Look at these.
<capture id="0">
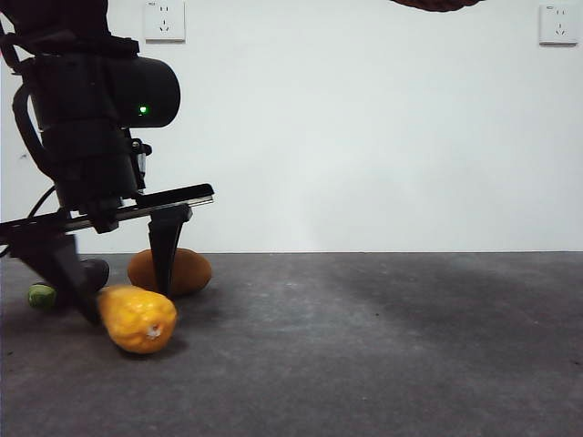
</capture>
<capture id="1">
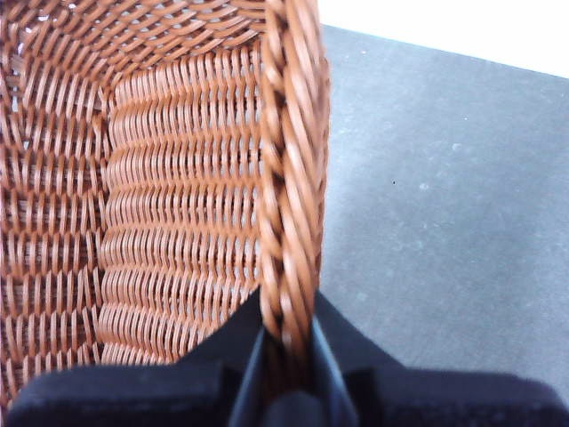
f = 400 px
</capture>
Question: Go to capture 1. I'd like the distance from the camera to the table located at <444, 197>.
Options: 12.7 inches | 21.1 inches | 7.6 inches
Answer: 21.1 inches

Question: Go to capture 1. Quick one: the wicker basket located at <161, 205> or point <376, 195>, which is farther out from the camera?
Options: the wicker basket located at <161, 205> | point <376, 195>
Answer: point <376, 195>

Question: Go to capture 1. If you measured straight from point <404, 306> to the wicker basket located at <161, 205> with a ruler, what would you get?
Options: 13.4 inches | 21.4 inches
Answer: 13.4 inches

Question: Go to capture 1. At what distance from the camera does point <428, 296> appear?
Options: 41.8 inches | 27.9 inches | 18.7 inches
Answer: 18.7 inches

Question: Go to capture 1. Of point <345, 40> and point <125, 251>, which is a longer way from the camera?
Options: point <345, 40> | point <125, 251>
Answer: point <345, 40>

